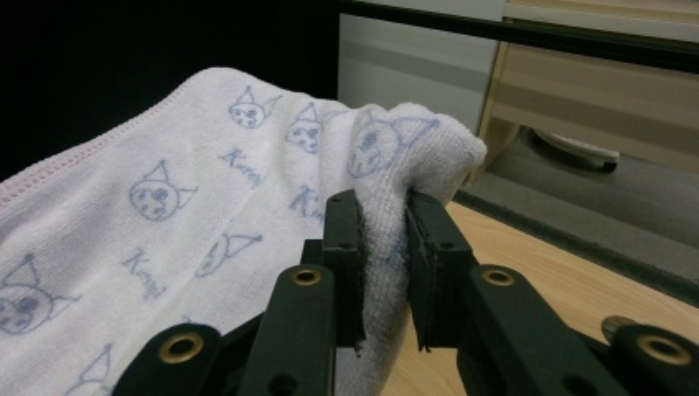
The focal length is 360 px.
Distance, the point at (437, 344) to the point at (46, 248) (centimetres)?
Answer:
12.9
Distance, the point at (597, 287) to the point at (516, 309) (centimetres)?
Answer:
42.5
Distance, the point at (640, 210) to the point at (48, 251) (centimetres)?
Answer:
181.3
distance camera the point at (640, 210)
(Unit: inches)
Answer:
55.8
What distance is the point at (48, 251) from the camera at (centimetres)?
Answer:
11.9
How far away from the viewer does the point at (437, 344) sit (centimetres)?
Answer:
7.8
